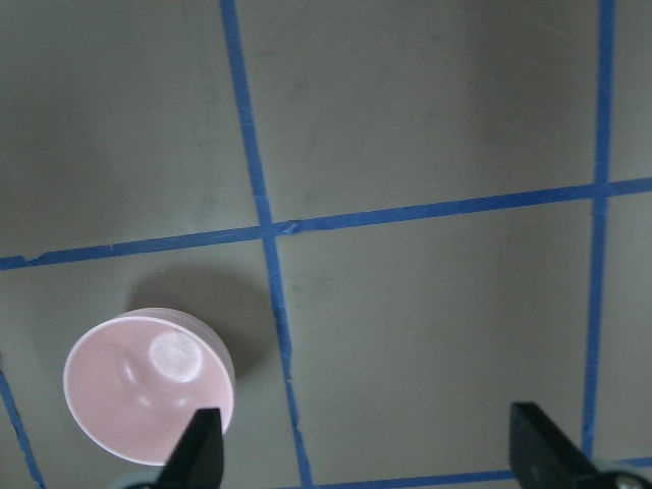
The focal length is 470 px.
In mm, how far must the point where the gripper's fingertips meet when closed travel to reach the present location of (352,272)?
198

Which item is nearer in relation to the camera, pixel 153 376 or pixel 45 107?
pixel 45 107

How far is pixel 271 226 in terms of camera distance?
0.347 m

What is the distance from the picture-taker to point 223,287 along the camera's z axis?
36.3 centimetres

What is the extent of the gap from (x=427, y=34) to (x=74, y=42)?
9.19 inches

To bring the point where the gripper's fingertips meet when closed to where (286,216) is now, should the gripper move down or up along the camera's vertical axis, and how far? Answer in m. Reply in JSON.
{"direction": "up", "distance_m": 0.079}

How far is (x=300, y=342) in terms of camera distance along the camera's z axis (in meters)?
0.374

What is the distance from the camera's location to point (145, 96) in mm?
323

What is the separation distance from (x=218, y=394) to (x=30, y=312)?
16.6 cm

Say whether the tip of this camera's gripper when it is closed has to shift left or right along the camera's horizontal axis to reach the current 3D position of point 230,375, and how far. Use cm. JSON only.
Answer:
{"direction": "left", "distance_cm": 8.0}

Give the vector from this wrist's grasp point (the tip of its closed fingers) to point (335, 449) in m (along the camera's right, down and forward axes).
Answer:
(-0.005, 0.116, 0.242)

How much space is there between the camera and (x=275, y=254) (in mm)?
353

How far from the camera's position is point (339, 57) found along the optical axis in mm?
311

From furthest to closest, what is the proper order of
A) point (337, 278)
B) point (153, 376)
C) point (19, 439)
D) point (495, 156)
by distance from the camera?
point (19, 439), point (153, 376), point (337, 278), point (495, 156)

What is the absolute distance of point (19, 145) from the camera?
33.6 cm

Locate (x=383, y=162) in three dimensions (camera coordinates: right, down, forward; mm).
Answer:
(39, -58, 330)

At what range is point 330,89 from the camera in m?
0.317

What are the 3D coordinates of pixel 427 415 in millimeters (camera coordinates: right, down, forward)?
(82, 139, 388)

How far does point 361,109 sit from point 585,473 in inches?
10.19

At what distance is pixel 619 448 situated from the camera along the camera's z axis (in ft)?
1.286

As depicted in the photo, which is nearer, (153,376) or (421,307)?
(421,307)

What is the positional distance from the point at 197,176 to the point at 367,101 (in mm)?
131

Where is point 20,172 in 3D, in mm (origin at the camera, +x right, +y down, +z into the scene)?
(-223, -53, 342)

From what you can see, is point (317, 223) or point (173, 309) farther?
point (173, 309)

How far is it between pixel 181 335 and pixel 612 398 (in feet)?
1.137

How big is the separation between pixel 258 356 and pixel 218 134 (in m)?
0.174

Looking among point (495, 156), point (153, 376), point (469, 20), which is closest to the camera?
point (469, 20)
